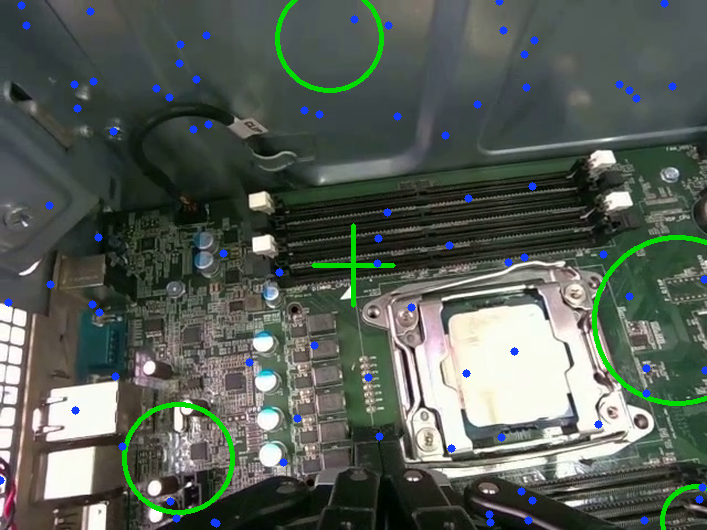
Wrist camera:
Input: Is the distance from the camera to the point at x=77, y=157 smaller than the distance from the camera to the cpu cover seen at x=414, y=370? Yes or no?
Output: yes
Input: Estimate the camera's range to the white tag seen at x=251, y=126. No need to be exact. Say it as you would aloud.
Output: sixteen centimetres
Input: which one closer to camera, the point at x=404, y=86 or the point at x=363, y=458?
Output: the point at x=363, y=458
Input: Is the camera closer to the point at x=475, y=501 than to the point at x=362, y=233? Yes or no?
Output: yes
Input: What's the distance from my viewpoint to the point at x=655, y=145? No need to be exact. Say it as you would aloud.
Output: twenty-one centimetres
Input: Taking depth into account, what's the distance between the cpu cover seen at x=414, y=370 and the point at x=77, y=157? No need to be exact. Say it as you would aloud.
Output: fourteen centimetres
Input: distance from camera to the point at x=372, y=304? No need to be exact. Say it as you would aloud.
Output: eighteen centimetres
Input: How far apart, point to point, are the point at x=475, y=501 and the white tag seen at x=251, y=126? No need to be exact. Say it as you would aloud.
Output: fourteen centimetres
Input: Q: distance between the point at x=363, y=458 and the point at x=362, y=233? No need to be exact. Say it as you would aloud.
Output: ten centimetres
